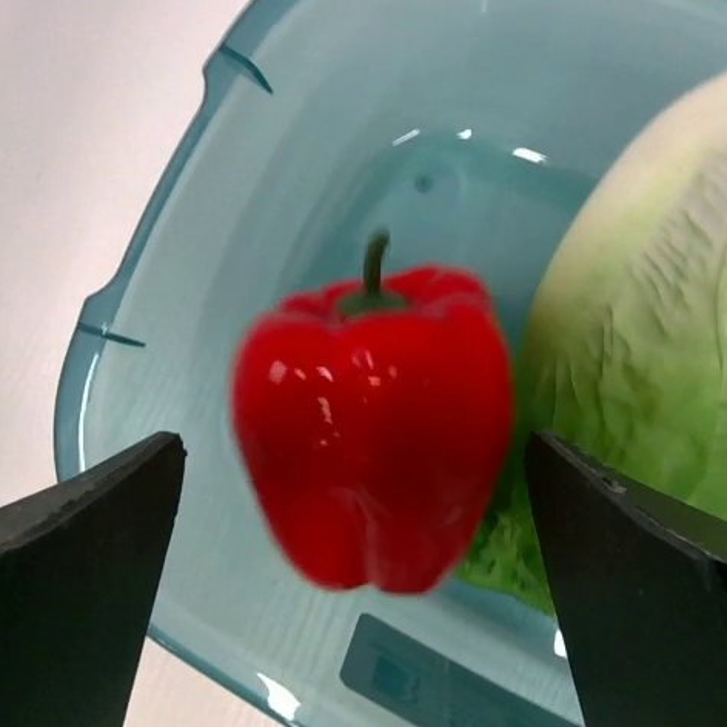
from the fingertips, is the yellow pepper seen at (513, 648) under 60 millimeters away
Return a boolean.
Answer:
Can't see any yellow pepper.
you're the gripper. is the small red plastic pepper seen at (371, 427) less than 9 millimeters from your fingertips? Return a boolean.
Answer:
False
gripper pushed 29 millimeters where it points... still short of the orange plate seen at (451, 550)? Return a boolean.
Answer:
Not in this picture.
Locate a cabbage with one point.
Answer:
(707, 342)
